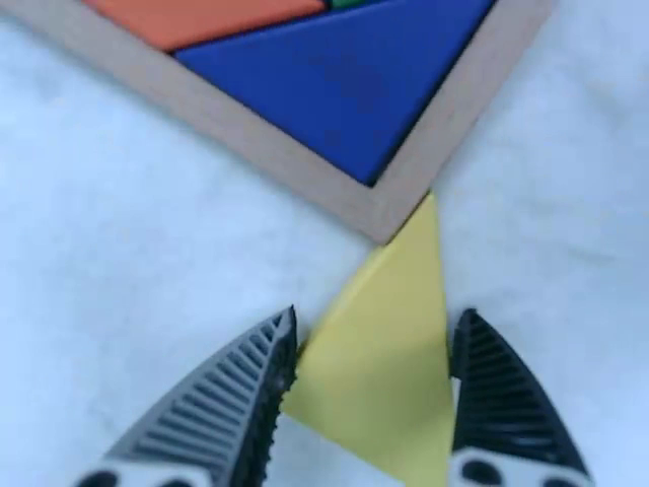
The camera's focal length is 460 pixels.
<question>quick q: the blue triangle seen at <345, 81> farther from cam than the yellow triangle seen at <389, 375>?</question>
<answer>Nope</answer>
<question>Please tell me whether the spot at pixel <478, 102> or the spot at pixel <122, 267> is farther from the camera. Tell me briefly.</question>
<answer>The spot at pixel <122, 267> is deeper.</answer>
<question>If I'm looking through this camera, how far away is the spot at pixel <298, 404>? No need to be exact. Tell me briefly.</question>
<answer>Around 5 inches.</answer>
<question>Is the spot at pixel <202, 413> further away from the camera than the spot at pixel <103, 73>?</question>
<answer>Nope</answer>
